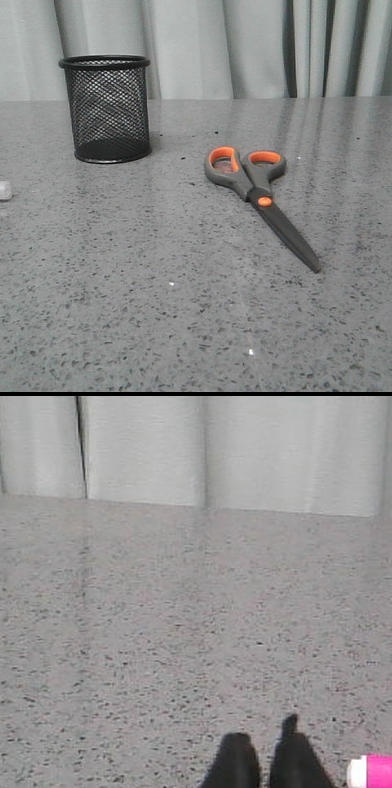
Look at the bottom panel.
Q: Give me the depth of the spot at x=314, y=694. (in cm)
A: 32.5 centimetres
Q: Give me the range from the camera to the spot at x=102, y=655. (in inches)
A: 14.2 inches
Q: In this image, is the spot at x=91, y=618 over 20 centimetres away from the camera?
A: Yes
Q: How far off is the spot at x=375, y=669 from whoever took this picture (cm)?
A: 35.0 centimetres
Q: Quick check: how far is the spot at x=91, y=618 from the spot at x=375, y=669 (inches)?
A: 6.3 inches
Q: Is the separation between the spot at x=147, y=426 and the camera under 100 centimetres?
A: Yes
